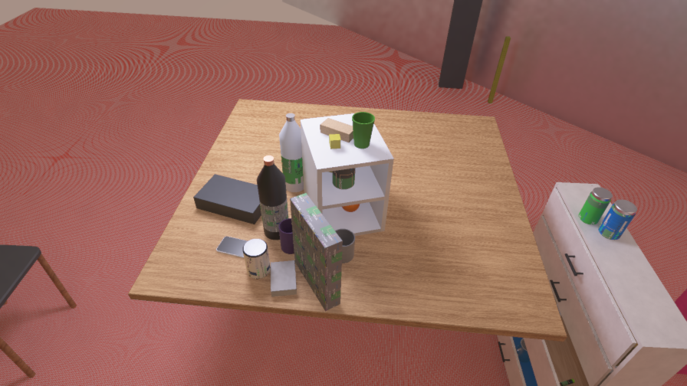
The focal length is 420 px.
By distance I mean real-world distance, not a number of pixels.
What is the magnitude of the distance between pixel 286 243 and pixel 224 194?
1.079 ft

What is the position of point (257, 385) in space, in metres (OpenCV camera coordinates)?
(-0.407, 0.910, 2.002)

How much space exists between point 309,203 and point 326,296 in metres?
0.266

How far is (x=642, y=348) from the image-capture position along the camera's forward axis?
4.183 ft

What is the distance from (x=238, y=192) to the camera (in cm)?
152.7

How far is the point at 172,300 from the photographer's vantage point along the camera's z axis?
1.262 meters

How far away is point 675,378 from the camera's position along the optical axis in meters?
2.077

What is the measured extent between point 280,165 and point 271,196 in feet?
1.498

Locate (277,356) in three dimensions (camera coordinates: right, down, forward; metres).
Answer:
(-0.330, 0.815, 2.112)

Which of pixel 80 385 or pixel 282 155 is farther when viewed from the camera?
pixel 80 385

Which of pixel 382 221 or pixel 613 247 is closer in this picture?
pixel 382 221

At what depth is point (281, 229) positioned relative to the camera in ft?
4.527

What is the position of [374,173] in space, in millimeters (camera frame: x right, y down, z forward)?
(106, -67, 1444)

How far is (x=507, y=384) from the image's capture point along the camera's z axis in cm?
203.4

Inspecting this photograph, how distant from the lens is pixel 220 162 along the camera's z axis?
1.748 metres

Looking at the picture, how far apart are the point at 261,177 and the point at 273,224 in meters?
0.184

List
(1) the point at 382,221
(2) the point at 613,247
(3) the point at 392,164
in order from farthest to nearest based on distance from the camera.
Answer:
(2) the point at 613,247, (1) the point at 382,221, (3) the point at 392,164

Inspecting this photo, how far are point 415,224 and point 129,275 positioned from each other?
71.31 inches

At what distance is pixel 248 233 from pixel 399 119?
38.05 inches

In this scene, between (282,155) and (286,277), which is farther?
(282,155)

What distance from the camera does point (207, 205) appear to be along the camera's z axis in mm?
1507

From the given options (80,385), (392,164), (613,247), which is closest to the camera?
(392,164)

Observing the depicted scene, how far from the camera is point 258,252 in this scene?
4.101 feet
